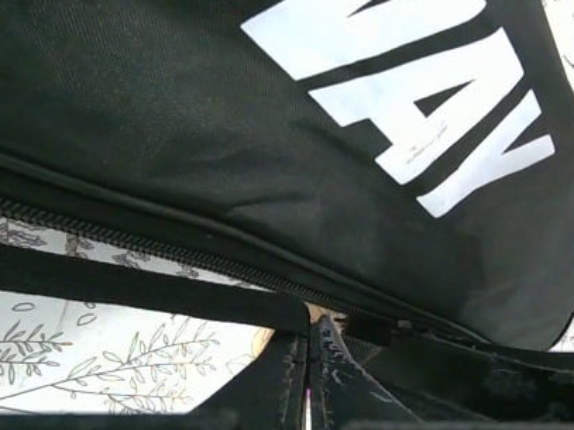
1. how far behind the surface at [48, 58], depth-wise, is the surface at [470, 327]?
Approximately 14.9cm
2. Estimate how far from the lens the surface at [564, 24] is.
Approximately 22.9cm
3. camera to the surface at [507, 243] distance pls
Approximately 24.8cm
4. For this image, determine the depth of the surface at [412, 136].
Approximately 17.5cm
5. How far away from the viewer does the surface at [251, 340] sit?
Approximately 19.0cm
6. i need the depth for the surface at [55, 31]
Approximately 11.0cm
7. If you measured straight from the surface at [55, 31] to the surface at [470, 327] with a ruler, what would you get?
Approximately 22.1cm
